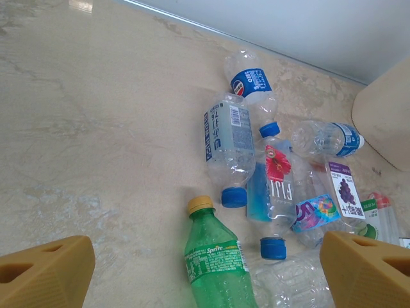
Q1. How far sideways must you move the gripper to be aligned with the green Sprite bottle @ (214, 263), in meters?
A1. 0.011 m right

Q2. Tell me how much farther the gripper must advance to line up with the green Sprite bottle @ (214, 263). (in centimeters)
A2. roughly 10.1 cm

